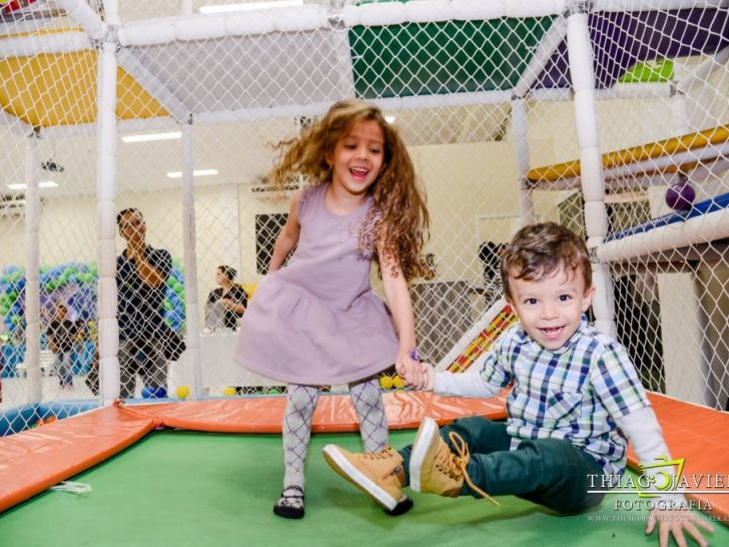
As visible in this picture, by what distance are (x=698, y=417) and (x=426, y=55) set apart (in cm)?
142

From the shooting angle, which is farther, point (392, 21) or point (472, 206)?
point (472, 206)

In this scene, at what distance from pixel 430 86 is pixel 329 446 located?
1802 mm

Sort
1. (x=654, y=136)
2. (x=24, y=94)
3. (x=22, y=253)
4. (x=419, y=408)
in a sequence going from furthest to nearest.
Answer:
(x=22, y=253)
(x=654, y=136)
(x=24, y=94)
(x=419, y=408)

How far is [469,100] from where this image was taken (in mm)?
2286

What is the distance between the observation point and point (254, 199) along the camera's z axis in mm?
6331

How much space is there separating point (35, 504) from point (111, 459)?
28cm

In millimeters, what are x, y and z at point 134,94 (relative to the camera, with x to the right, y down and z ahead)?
(-933, -725, 2138)

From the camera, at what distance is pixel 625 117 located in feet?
8.83

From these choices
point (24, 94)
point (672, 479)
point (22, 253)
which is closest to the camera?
point (672, 479)

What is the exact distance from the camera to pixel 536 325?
2.61 feet

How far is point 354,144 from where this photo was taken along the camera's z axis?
1062mm

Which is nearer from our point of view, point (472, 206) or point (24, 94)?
point (24, 94)

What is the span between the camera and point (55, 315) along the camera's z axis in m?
3.66

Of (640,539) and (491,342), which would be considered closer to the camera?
(640,539)

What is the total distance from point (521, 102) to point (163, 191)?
5.42m

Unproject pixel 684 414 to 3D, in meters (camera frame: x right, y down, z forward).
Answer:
(0.76, 0.34, 1.26)

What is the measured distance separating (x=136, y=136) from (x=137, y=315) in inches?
123

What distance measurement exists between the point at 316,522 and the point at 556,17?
164 centimetres

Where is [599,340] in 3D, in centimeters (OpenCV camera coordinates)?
(35, 10, 79)

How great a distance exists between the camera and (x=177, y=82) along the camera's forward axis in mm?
2046

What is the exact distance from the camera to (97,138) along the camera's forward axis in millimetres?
1719

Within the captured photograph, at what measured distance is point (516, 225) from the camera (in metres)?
4.70
